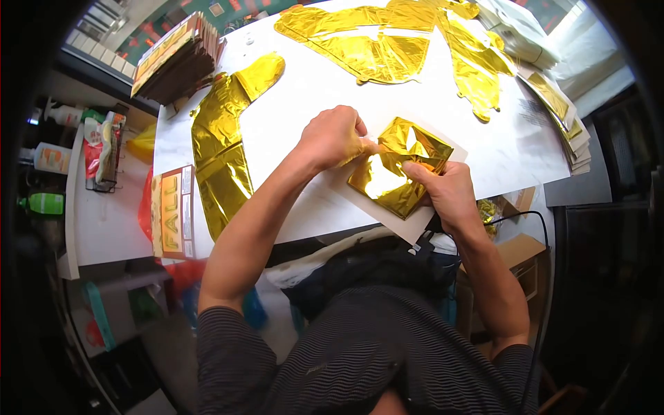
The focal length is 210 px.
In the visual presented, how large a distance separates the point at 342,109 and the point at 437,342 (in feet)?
1.116

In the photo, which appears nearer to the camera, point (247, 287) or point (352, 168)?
point (247, 287)

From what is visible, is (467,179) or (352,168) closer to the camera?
(467,179)

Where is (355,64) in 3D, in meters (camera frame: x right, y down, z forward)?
(0.032, -0.303, 0.332)

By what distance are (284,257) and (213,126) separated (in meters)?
0.387

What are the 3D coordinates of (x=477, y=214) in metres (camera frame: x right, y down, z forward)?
(0.177, -0.008, 0.233)

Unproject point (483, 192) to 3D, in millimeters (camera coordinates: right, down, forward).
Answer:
(250, -48, 307)

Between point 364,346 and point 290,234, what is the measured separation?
0.204 metres

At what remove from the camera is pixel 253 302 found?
36.33 inches

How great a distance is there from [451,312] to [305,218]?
598 millimetres

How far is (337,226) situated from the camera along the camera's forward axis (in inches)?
13.16

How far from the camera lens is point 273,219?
241 mm

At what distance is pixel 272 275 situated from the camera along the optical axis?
1.672ft

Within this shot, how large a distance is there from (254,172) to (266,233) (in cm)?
15.6

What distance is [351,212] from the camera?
331mm

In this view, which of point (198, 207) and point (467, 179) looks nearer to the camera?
point (467, 179)

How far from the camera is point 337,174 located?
13.04 inches

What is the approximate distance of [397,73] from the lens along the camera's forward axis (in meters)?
0.321

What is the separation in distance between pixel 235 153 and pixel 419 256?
449 mm

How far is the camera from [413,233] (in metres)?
0.325

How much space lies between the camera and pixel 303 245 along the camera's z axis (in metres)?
0.564
